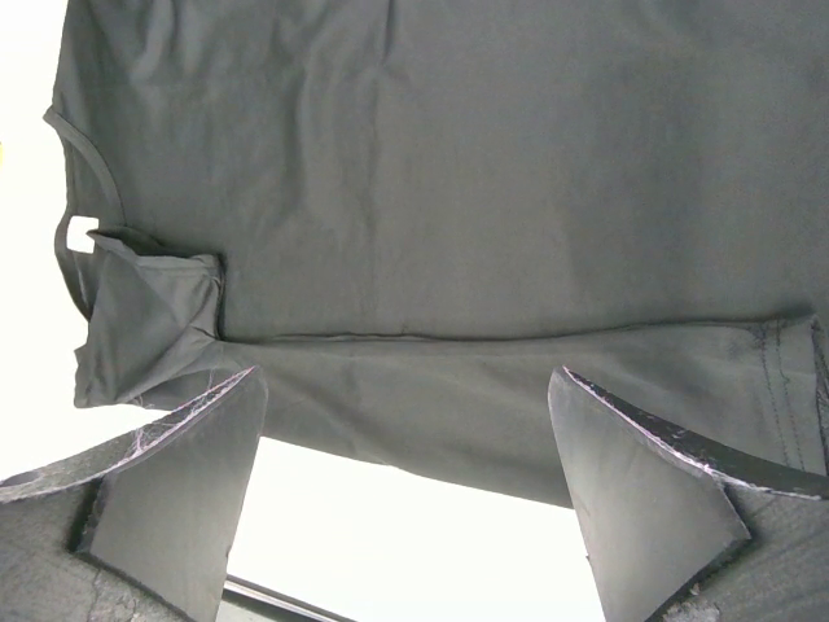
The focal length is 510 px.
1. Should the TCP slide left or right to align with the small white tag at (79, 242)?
That's left.
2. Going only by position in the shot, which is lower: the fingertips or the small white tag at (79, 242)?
In the shot, the fingertips appear lower than the small white tag at (79, 242).
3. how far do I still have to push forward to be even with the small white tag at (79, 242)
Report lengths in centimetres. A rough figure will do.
27 cm forward.
